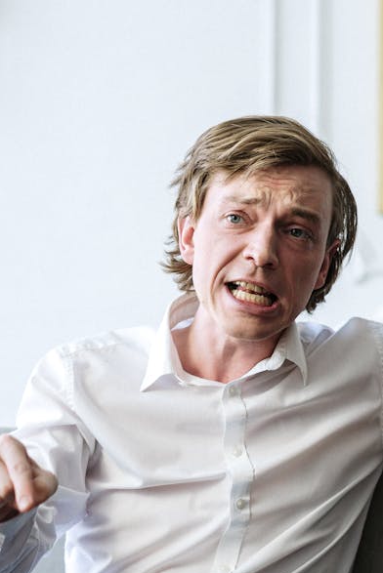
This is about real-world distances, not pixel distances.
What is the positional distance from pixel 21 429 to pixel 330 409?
0.41 metres

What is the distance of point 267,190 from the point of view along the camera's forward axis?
165 centimetres

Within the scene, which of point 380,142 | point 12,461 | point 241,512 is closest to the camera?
point 12,461

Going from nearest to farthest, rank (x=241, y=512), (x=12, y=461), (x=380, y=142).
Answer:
(x=12, y=461) < (x=241, y=512) < (x=380, y=142)

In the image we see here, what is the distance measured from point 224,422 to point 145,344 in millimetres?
172

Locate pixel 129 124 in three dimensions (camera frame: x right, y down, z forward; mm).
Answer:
(-169, -440, 3390)

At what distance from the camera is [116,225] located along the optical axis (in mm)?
3368

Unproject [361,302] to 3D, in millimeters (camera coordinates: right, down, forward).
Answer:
(434, 40, 3138)

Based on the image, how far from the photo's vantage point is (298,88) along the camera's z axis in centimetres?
325

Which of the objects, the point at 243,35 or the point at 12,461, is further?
the point at 243,35

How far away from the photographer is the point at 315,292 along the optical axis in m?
1.85

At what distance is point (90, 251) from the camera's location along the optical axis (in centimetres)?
338

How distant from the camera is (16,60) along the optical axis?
3490mm

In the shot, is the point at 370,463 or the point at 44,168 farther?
the point at 44,168

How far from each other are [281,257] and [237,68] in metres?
1.77

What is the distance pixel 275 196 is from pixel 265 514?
423 mm

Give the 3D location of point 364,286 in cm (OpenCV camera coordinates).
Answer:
(44, 0, 314)

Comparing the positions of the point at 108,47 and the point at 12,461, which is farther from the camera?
the point at 108,47

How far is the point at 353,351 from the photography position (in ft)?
5.51

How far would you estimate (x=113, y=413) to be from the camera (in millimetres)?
1625

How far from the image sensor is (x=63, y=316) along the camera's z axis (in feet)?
11.1

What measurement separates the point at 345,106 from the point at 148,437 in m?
1.77

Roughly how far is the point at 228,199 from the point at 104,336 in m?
0.25
